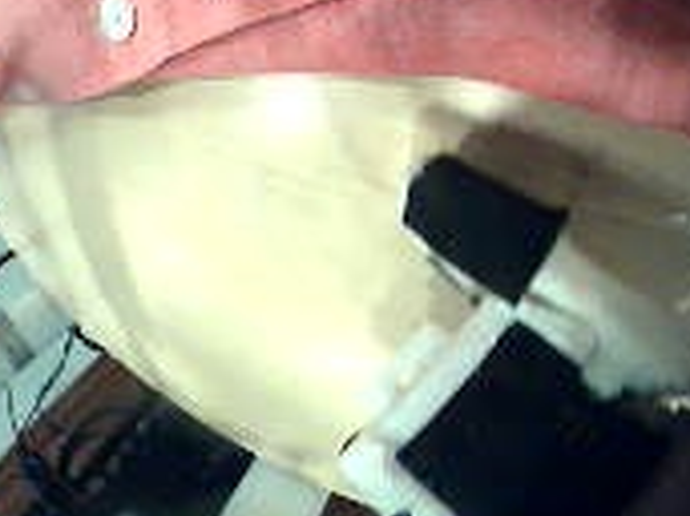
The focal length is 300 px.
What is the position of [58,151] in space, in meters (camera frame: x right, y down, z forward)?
(-0.158, -0.055, 0.117)

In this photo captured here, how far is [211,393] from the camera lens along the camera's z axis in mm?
211

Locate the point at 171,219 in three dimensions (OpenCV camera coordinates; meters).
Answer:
(-0.069, -0.014, 0.109)

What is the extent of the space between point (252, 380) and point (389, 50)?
0.172 metres

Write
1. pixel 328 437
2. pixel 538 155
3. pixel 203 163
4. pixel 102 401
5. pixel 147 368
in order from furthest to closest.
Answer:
pixel 102 401 > pixel 147 368 > pixel 328 437 > pixel 203 163 > pixel 538 155

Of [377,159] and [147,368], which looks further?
[147,368]

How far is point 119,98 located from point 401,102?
100 mm

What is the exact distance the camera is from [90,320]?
10.44 inches

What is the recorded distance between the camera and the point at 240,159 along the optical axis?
8.1 cm

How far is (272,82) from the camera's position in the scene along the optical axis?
0.065 meters

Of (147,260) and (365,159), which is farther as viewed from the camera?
(147,260)

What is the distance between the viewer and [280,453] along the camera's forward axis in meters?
0.244

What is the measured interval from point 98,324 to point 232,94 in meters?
0.315

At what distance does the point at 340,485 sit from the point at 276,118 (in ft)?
1.004

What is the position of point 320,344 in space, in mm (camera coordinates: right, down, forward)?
(-9, 35, 119)

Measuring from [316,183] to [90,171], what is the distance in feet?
0.402

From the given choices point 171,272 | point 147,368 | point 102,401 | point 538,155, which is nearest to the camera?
point 538,155

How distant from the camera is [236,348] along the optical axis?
0.149 m

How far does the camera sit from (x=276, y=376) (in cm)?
15.0

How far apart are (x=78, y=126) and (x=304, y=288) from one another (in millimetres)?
128

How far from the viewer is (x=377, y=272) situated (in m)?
0.088

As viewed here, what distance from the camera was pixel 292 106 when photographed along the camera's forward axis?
6.7 cm

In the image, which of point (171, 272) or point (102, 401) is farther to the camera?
point (102, 401)
